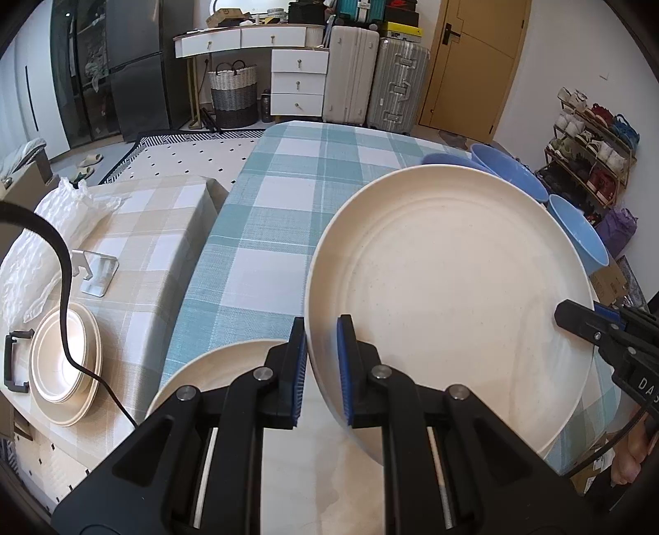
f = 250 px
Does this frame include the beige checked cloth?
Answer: yes
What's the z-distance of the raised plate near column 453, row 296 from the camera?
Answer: 13.7 cm
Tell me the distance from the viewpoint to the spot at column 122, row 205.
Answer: 50.4 cm
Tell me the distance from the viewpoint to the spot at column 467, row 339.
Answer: 12.4 cm
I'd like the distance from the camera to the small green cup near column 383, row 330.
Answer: no small green cup in view
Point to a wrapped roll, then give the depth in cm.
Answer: not visible
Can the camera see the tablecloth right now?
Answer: yes
